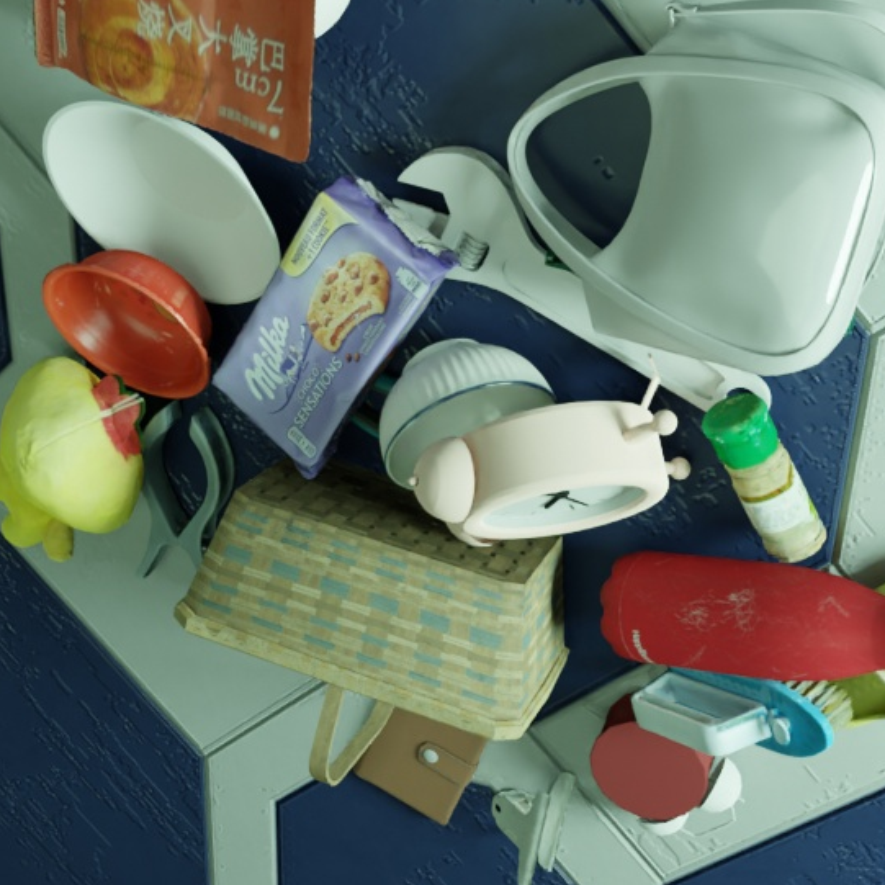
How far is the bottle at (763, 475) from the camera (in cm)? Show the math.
Edges: (725, 397), (808, 559)
Real size parallel to the image plane ≈ 11.3 cm
Size in the image = √((808 − 725)² + (559 − 397)²) = 182 px
Focal length ≈ 1500 px
Distance = focal length × real size / size in the image = 1500 × 11.3 / 182 = 93.1 cm
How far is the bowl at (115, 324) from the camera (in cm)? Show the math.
Edges: (59, 265), (207, 385)
Real size parallel to the image plane ≈ 13.1 cm
Size in the image = √((207 − 59)² + (385 − 265)²) = 191 px
Distance = focal length × real size / size in the image = 1500 × 13.1 / 191 = 102.9 cm
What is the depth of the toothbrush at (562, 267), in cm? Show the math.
Edges: (542, 259), (863, 329)
Real size parallel to the image plane ≈ 19.9 cm
Size in the image = √((863 − 542)² + (329 − 259)²) = 329 px
Distance = focal length × real size / size in the image = 1500 × 19.9 / 329 = 90.7 cm
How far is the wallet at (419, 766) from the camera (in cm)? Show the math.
Edges: (377, 735), (468, 784)
Real size parallel to the image plane ≈ 8.0 cm
Size in the image = √((468 − 377)² + (784 − 735)²) = 103 px
Distance = focal length × real size / size in the image = 1500 × 8.0 / 103 = 116.5 cm
